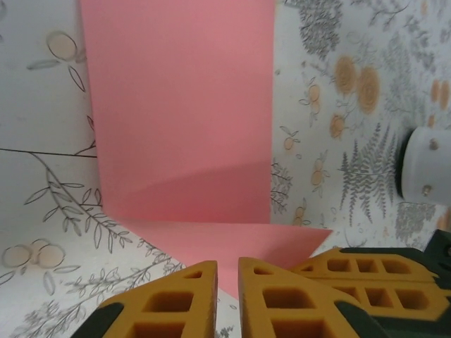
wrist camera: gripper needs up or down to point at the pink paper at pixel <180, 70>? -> Up
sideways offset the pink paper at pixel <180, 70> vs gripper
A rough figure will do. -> 2 centimetres to the left
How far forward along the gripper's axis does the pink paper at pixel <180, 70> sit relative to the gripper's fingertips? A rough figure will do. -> Around 6 centimetres
